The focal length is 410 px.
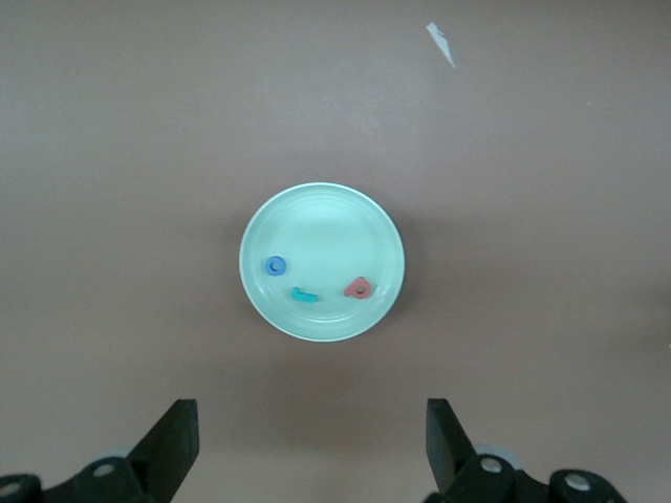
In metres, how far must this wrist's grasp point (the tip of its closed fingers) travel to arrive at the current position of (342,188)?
0.34

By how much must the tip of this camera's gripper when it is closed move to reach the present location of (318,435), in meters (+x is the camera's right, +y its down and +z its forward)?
(-0.019, 0.192, 0.409)

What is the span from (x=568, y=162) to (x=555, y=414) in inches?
13.34

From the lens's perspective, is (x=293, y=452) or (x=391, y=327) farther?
(x=293, y=452)

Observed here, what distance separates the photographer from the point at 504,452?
571 millimetres

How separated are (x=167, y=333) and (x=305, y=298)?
0.20 m

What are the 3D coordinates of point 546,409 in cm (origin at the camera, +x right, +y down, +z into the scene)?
(28.6, 21.0, 55.3)

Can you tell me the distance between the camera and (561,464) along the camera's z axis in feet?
1.88

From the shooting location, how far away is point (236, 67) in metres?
0.46

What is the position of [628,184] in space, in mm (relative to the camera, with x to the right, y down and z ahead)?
(346, -85, 481)

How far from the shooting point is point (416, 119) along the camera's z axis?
0.47 metres

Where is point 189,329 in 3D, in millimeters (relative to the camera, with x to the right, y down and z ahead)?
(-200, 98, 542)

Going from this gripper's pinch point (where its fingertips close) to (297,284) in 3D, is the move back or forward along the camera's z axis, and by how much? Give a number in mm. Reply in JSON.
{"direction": "forward", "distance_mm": 354}

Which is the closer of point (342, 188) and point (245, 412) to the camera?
point (342, 188)

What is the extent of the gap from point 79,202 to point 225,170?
19.3 cm

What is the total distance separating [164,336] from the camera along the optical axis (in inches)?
21.46

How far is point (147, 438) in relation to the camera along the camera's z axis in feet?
0.40

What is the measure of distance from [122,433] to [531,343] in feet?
1.92

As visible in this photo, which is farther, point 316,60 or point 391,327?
point 391,327

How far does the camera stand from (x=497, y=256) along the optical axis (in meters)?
0.51

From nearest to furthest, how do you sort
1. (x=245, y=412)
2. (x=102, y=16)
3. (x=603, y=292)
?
(x=102, y=16) → (x=603, y=292) → (x=245, y=412)

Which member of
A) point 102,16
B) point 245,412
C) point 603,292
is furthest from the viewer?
point 245,412

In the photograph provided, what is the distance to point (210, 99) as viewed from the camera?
1.553 feet

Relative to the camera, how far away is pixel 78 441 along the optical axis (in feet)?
1.93

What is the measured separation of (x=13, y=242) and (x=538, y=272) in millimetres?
674

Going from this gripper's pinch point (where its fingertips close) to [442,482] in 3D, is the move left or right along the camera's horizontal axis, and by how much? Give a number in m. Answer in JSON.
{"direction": "right", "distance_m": 0.042}

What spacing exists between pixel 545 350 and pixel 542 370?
0.03 metres
